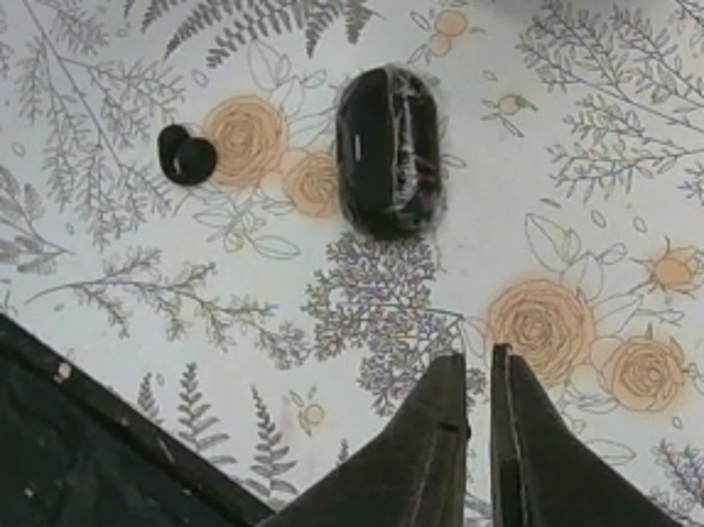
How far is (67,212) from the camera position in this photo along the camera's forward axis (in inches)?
16.91

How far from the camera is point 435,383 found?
13.9 centimetres

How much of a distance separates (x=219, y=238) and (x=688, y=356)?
0.625 feet

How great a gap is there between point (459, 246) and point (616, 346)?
7.0cm

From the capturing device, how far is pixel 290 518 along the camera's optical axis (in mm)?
89

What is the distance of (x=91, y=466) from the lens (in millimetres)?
405

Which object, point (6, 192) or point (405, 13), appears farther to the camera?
point (6, 192)

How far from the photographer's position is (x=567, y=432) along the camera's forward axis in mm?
106

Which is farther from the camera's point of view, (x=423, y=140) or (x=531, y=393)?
(x=423, y=140)

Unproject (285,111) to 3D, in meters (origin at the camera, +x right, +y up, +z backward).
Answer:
(-0.026, 0.062, -0.400)

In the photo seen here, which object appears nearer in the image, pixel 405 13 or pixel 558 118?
pixel 558 118

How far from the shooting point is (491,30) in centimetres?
37.5

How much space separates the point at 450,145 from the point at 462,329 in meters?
0.072

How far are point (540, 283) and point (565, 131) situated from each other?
5.9 centimetres

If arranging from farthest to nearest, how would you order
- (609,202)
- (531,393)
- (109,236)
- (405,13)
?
(109,236), (405,13), (609,202), (531,393)

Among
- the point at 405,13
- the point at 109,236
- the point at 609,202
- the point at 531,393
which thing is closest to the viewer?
the point at 531,393

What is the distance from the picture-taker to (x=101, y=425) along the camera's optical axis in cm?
40.7

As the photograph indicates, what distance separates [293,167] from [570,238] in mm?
117

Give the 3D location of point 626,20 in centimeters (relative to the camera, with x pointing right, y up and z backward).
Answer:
(10.4, 9.2, -35.5)

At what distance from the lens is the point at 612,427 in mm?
331

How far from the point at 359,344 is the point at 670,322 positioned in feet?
0.383

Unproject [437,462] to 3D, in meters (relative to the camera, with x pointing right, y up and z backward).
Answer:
(0.010, -0.022, -0.106)

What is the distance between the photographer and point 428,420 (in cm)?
11.7
